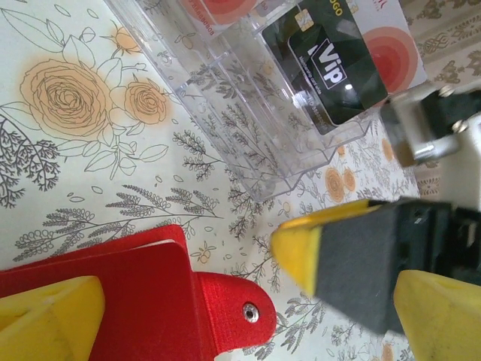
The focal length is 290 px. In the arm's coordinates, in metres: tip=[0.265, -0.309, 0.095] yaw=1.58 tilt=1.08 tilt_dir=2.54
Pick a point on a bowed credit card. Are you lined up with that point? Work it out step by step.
Bowed credit card: at (316, 44)
Spot straight below the gripper: (134, 289)
Offset right in the picture ≈ 0.069 m
Offset up in the picture ≈ 0.150 m
Picture right, in the arm's axes = (cos(yaw), sin(yaw)) = (cos(1.58), sin(1.58)) = (-0.009, 1.000)
Picture up, in the arm's axes = (-sin(yaw), cos(yaw)) = (-1.000, -0.009)
Move = offset right × picture right + offset up × picture up = 0.069 × (-0.009, 1.000) + 0.150 × (-1.000, -0.009) = (-0.151, 0.068) m
Target = tip + move = (0.265, -0.309) + (-0.151, 0.068) = (0.114, -0.241) m
Distance to move = √((-0.151)² + 0.068²) = 0.166 m
Lined up (within 0.02 m)? 0.166 ≥ 0.02, so no
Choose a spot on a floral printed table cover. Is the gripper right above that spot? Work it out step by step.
Floral printed table cover: at (106, 161)
Spot straight below the gripper: (134, 289)
Offset right in the picture ≈ -0.023 m
Offset up in the picture ≈ 0.061 m
Picture right, in the arm's axes = (cos(yaw), sin(yaw)) = (cos(1.58), sin(1.58)) = (-0.009, 1.000)
Picture up, in the arm's axes = (-sin(yaw), cos(yaw)) = (-1.000, -0.009)
Move = offset right × picture right + offset up × picture up = -0.023 × (-0.009, 1.000) + 0.061 × (-1.000, -0.009) = (-0.061, -0.024) m
Target = tip + move = (0.265, -0.309) + (-0.061, -0.024) = (0.204, -0.333) m
Distance to move = √((-0.061)² + (-0.024)²) = 0.066 m
Lined up (within 0.02 m)? 0.066 ≥ 0.02, so no
